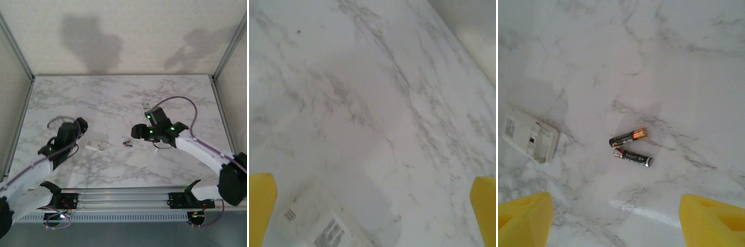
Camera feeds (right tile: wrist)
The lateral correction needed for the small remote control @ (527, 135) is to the left.
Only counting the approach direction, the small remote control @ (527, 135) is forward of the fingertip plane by 17.9 cm.
